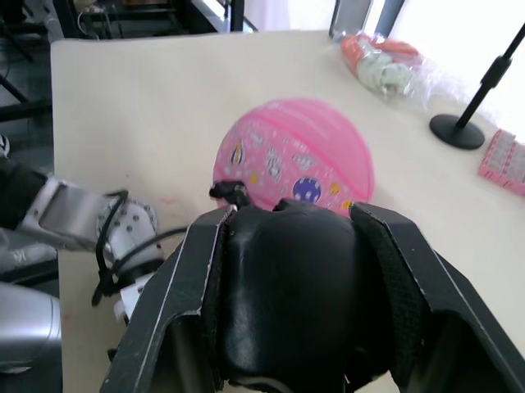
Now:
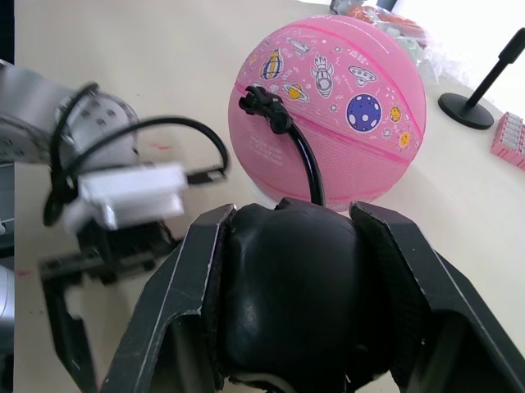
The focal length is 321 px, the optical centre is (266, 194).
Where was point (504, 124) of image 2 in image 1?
[493, 143]
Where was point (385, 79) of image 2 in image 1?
[323, 162]
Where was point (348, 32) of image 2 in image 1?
[294, 123]
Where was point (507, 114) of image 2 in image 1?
[499, 131]
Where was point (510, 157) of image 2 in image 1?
[496, 178]
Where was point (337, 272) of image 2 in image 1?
on the gripper
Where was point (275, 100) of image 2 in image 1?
[236, 188]
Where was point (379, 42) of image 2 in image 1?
[321, 127]
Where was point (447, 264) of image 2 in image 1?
on the gripper
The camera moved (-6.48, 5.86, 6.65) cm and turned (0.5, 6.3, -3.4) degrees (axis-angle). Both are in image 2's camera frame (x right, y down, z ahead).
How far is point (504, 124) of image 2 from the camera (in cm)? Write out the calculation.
In image 1: (493, 143)
Lens distortion: small
With the camera's turn undone = (493, 143) rotated by (-0.5, -6.3, 3.4) degrees = (446, 161)
Disparity in x = 446 − 504 = -58 px
Pixels from centre = 446 − 266 = 180 px
Depth = (focal length × move right − pixels from centre × move ahead) / disparity = (321 × (-6.48) − 180 × 6.65) / (-58) = (-2080.08 − 1197) / (-58) = -3277.08 / (-58) = 56.5 cm
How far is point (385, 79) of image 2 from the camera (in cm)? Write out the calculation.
In image 1: (323, 162)
Lens distortion: small
With the camera's turn undone = (323, 162) rotated by (-0.5, -6.3, 3.4) degrees = (289, 168)
Disparity in x = 289 − 385 = -96 px
Pixels from centre = 289 − 266 = 23 px
Depth = (focal length × move right − pixels from centre × move ahead) / disparity = (321 × (-6.48) − 23 × 6.65) / (-96) = (-2080.08 − 152.95) / (-96) = -2233.03 / (-96) = 23.3 cm
